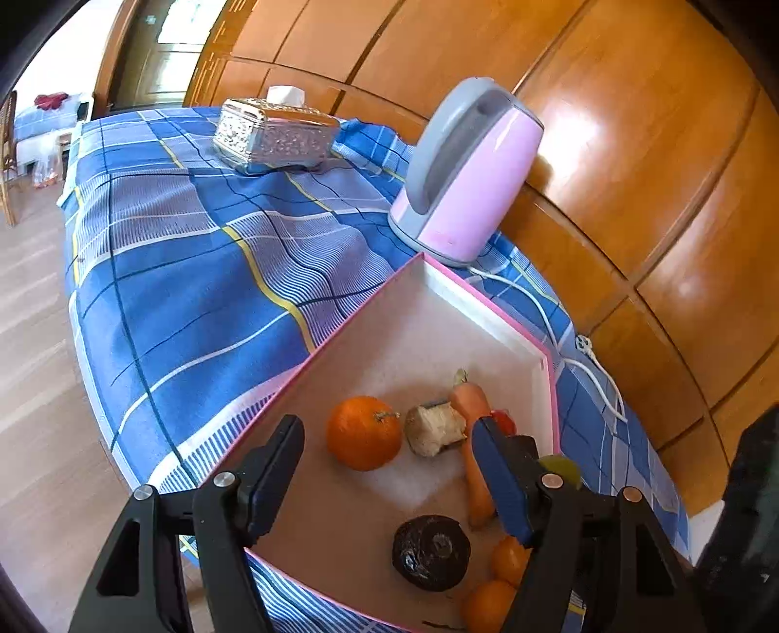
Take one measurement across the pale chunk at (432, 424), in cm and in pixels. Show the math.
Physical size ≈ 2.8 cm
Edges: (423, 405), (445, 448)
Size in the image = √((445 − 423)² + (448 − 405)²) = 48 px
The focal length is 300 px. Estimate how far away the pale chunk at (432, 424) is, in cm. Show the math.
Distance = focal length × physical size / size in the image = 300 × 2.8 / 48 = 17.5 cm
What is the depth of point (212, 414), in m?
0.131
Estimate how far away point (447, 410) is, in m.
0.173
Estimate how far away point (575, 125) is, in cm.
35.5
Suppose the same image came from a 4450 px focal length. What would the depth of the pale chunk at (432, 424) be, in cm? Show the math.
Distance = focal length × physical size / size in the image = 4450 × 2.8 / 48 = 259.6 cm
